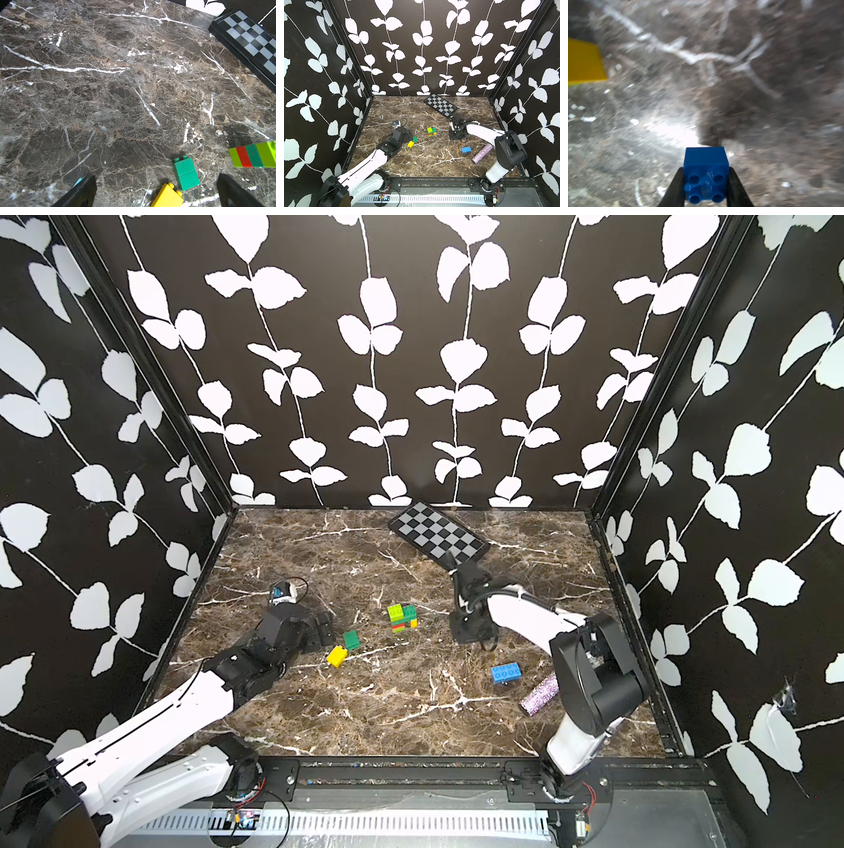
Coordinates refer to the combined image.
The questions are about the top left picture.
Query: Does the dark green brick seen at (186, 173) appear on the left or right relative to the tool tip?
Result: Right.
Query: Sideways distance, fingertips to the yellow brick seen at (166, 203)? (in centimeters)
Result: 1.7 centimeters right, more or less.
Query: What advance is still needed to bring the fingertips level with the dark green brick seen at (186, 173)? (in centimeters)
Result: About 7.2 centimeters along the axis.
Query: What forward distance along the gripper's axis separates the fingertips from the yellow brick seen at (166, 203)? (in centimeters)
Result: The yellow brick seen at (166, 203): 4.0 centimeters.
